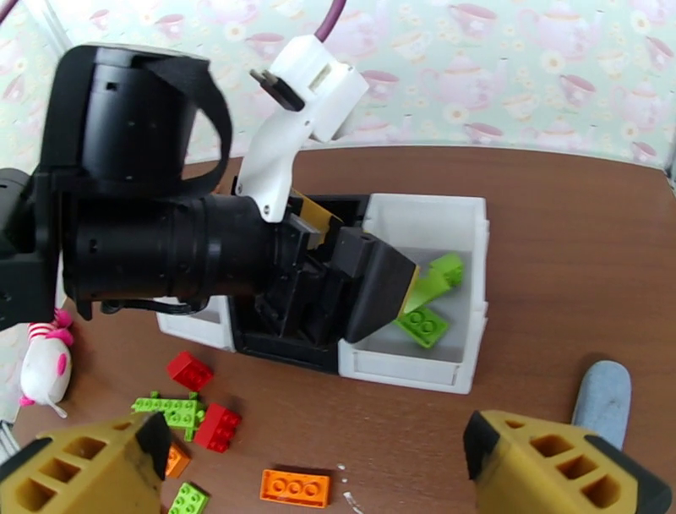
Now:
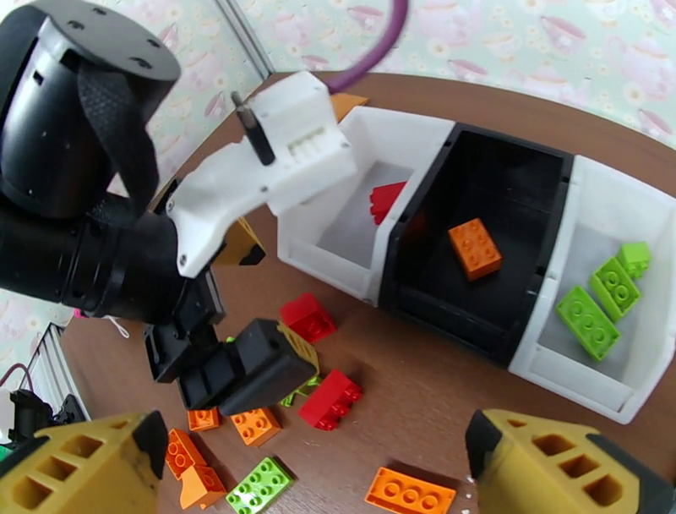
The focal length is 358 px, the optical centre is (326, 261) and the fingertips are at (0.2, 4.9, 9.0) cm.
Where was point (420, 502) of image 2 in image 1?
[303, 491]
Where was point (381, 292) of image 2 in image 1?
[234, 339]
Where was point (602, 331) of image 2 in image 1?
[429, 324]
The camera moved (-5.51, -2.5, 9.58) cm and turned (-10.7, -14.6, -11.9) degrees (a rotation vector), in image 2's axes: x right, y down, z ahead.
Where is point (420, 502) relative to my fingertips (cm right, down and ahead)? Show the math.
In image 1: (303, 491)
Lens distortion: too large to triangulate
Estimated depth ≈ 20.8 cm
Right of the camera ≈ 7.0 cm
Down from the camera ≈ 17.8 cm
From the fingertips = (right, down, depth) − fingertips = (7.0, 17.8, 20.8) − (0.2, 4.9, 9.0) = (6.8, 12.9, 11.8) cm
Between the fingers? no
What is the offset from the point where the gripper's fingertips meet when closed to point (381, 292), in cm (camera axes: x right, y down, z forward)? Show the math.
In image 1: (234, 339)
Lens distortion: too large to triangulate
Estimated depth ≈ 28.4 cm
Right of the camera = (x − centre x) × depth / focal length = (381 − 326) × 28.4 / 358 = 4.4 cm
Down from the camera = (y − centre y) × depth / focal length = (292 − 261) × 28.4 / 358 = 2.5 cm
From the fingertips = (right, down, depth) − fingertips = (4.4, 2.5, 28.4) − (0.2, 4.9, 9.0) = (4.2, -2.4, 19.4) cm
Between the fingers? no
